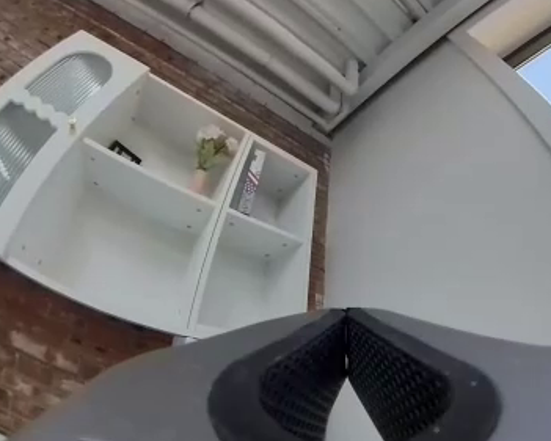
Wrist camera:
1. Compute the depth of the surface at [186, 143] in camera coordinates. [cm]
92.0 cm
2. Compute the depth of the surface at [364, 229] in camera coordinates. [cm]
102.6 cm
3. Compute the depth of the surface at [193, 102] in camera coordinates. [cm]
76.7 cm
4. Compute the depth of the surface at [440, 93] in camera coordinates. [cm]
85.0 cm
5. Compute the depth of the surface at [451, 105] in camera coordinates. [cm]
77.4 cm
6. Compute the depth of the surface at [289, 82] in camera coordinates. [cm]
121.4 cm
